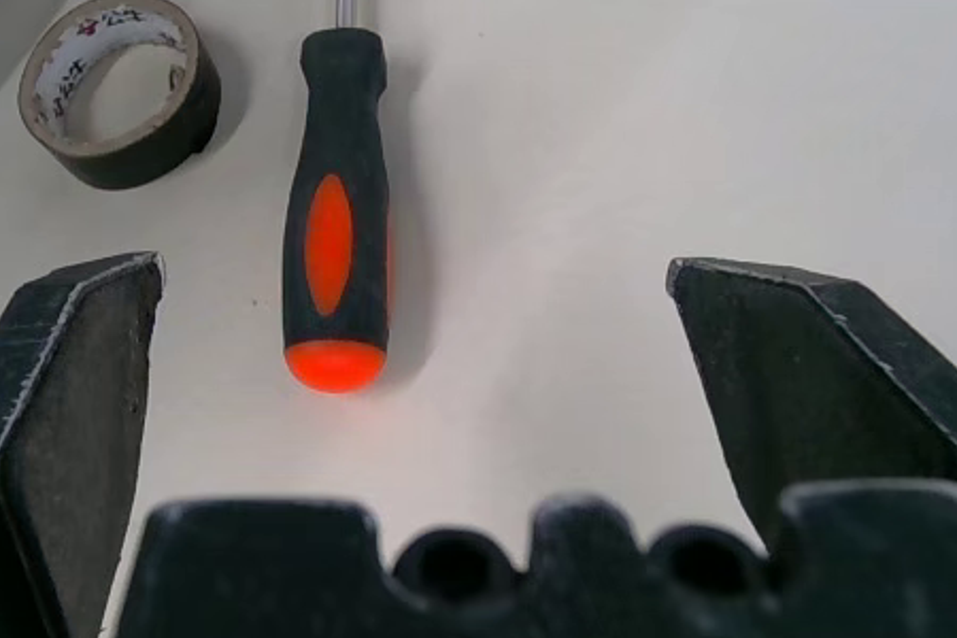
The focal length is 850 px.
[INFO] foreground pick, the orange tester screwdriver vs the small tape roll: the orange tester screwdriver
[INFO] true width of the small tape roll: 5 centimeters
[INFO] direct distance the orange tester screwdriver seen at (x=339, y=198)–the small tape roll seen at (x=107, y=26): 9 centimeters
